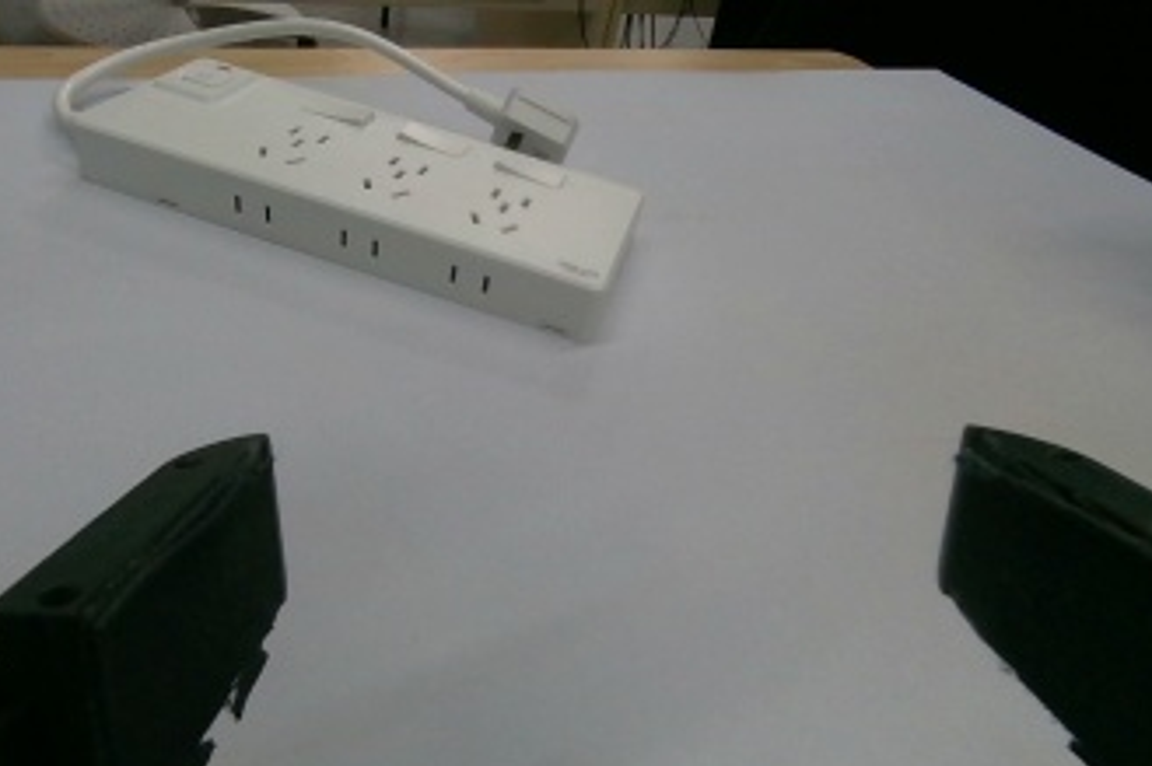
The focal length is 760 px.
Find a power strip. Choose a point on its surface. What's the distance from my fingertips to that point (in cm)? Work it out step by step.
Where the fingertips would meet: pixel (597, 470), depth ≈ 11.4 cm
Power strip: pixel (435, 211), depth ≈ 28.5 cm
Ahead = object depth - fingertip depth = 28.5 - 11.4 = 17.1 cm
Right of the fingertips ≈ -4.6 cm
Down from the fingertips ≈ -8.6 cm
Total distance = sqrt(ahead^2 + right^2 + down^2) = sqrt(17.1^2 + (-4.6)^2 + (-8.6)^2) = 19.7 cm
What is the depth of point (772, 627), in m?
0.21
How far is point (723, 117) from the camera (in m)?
0.48
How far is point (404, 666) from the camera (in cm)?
18.0
